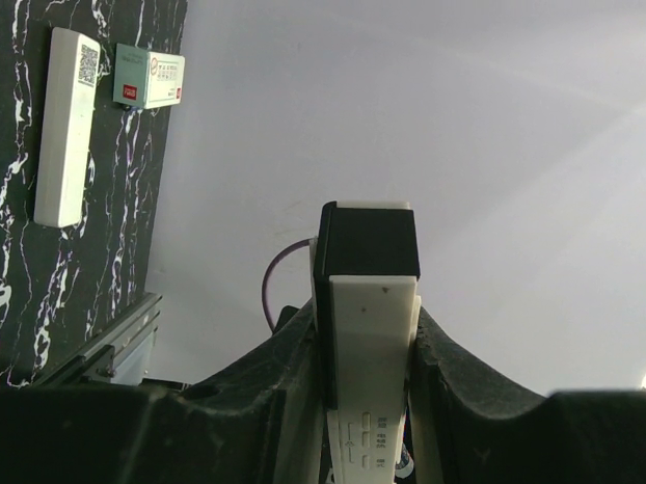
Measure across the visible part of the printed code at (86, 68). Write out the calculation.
True span ≈ 2.8 cm
Endpoints: (85, 83), (90, 47)
Apparent span = sqrt((90 - 85)^2 + (83 - 47)^2) = 36 px
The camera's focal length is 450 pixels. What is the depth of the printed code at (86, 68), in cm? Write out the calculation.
Distance from the camera = focal length * true span / apparent span = 450 * 2.8 / 36 = 35.0 cm
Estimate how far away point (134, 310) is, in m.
0.65
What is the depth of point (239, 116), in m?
0.71
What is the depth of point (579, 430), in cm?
3.3
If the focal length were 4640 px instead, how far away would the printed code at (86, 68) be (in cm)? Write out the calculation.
Distance from the camera = focal length * true span / apparent span = 4640 * 2.8 / 36 = 360.9 cm
